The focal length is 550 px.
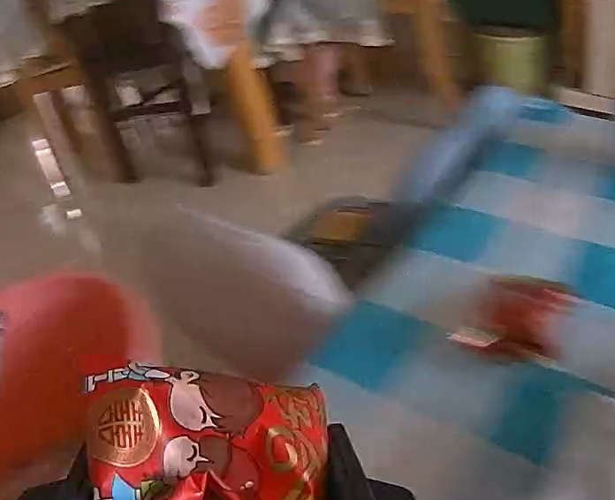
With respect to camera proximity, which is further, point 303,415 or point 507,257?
point 507,257

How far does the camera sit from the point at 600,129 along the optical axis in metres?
0.440

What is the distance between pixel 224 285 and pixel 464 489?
0.228 m

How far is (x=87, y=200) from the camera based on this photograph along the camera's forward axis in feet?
5.430

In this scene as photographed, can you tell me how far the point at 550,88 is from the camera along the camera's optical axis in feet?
4.443

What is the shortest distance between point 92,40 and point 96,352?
132.7cm

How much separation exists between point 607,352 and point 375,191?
1.056 m

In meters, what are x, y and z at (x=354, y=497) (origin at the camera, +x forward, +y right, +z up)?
(0.091, 0.010, -0.044)

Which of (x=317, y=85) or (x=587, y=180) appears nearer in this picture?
(x=587, y=180)

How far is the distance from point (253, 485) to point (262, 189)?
4.378 ft

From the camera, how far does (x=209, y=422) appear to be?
0.332 feet

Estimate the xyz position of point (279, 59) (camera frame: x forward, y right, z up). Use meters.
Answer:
(1.489, -0.066, 0.544)

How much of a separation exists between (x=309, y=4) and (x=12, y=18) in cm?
84.2

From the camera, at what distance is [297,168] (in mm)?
1464

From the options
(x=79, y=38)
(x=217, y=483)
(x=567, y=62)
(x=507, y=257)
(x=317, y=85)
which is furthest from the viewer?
(x=317, y=85)

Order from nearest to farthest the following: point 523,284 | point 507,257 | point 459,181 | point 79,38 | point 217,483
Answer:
point 217,483, point 523,284, point 507,257, point 459,181, point 79,38

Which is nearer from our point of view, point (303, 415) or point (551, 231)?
point (303, 415)

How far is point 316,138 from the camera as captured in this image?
1.593m

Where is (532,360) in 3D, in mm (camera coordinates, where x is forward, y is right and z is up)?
(260, 117, -54)

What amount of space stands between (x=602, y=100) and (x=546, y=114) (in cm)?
96.0

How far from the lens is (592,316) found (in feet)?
0.901

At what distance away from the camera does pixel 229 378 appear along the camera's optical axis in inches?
4.38

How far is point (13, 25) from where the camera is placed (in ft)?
4.333
